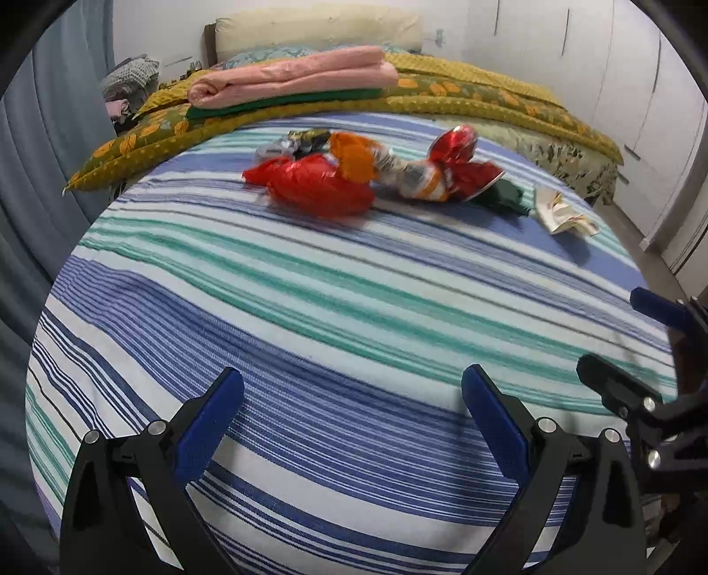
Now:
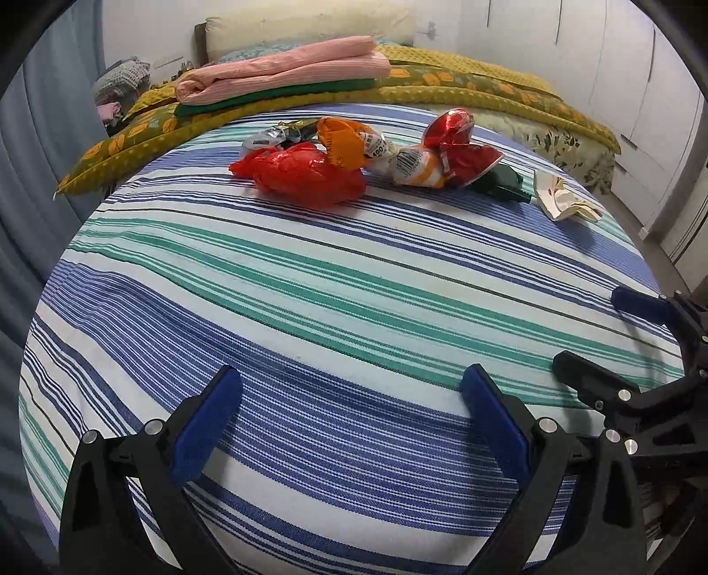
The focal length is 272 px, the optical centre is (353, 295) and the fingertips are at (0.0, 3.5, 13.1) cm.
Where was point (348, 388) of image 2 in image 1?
[355, 385]
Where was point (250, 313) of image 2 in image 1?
[264, 314]
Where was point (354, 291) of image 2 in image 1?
[361, 297]
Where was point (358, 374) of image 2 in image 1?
[365, 372]
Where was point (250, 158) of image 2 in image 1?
[264, 167]
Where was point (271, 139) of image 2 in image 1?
[283, 149]
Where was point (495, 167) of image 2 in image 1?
[496, 183]
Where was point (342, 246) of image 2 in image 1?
[350, 254]
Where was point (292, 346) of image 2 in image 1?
[304, 345]
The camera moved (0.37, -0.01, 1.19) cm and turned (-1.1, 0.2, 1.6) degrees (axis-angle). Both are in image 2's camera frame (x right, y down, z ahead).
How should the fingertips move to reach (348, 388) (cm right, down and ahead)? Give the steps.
Match in image 1: (355, 385)
Lens distortion: small
With the camera's turn undone = (355, 385) rotated by (1.1, -0.2, -1.6) degrees = (356, 379)
Shift in y = 379 - 388 = -9 px, too small to triangulate
Depth by eye ≈ 11.2 cm
Right of the camera ≈ -0.2 cm
Down from the camera ≈ 4.0 cm
From the fingertips = (right, down, depth) - fingertips = (-0.2, 4.0, 11.2) - (0.0, 3.5, 13.1) = (-0.2, 0.5, -1.9) cm
Between the fingers? yes
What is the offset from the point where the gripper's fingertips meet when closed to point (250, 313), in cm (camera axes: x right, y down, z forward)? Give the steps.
Match in image 1: (264, 314)
Lens distortion: too large to triangulate
Depth by eye ≈ 13.4 cm
Right of the camera ≈ -5.3 cm
Down from the camera ≈ 0.9 cm
From the fingertips = (right, down, depth) - fingertips = (-5.3, 0.9, 13.4) - (0.0, 3.5, 13.1) = (-5.3, -2.6, 0.3) cm
Between the fingers? no
